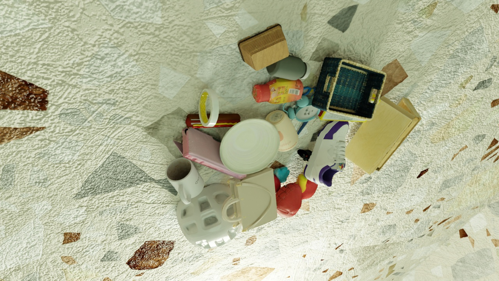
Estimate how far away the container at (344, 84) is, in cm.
100.4
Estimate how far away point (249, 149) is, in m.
0.988
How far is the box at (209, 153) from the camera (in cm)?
102.8
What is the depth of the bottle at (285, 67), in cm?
91.1
